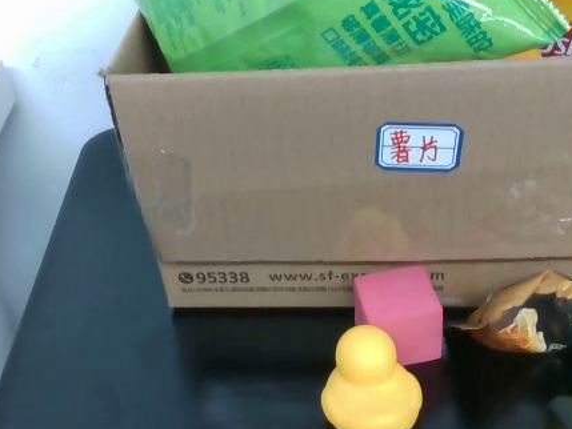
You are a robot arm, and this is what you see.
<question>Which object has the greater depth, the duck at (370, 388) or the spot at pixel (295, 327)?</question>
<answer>The spot at pixel (295, 327), by depth.</answer>
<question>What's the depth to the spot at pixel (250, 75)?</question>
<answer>Looks like 34.7 cm.</answer>
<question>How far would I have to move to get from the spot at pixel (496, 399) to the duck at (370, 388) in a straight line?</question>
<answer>About 6.5 cm.</answer>
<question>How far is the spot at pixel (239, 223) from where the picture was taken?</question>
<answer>Approximately 39.9 cm.</answer>
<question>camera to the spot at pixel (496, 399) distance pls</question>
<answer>Close to 38.3 cm.</answer>
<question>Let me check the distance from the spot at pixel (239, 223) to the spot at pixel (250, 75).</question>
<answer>Somewhere around 8.3 cm.</answer>
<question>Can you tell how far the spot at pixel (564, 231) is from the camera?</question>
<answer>Estimated at 39.0 cm.</answer>
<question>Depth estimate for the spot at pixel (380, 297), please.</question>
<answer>The depth is 39.5 cm.</answer>
